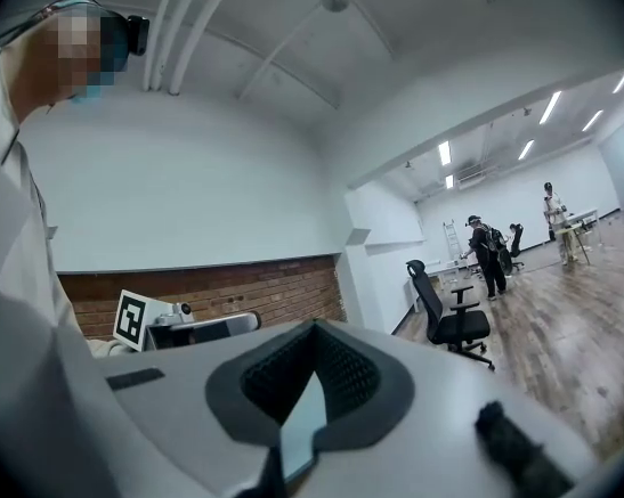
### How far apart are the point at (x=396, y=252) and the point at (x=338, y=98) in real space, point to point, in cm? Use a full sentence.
The straight-line distance between the point at (x=396, y=252) and the point at (x=338, y=98) is 318.2 centimeters.

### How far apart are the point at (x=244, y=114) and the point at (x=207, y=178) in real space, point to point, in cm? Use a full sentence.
The straight-line distance between the point at (x=244, y=114) and the point at (x=207, y=178) is 92.7 centimeters.

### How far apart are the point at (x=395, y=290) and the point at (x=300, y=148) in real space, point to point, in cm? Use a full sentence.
The straight-line distance between the point at (x=395, y=290) and the point at (x=300, y=148) is 291.0 centimeters.

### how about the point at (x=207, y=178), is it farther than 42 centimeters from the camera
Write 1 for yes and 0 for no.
1

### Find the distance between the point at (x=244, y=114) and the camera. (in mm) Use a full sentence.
The distance from the camera to the point at (x=244, y=114) is 1381 millimeters.

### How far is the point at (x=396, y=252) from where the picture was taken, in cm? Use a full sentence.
The point at (x=396, y=252) lies at roughly 363.9 centimeters from the camera.

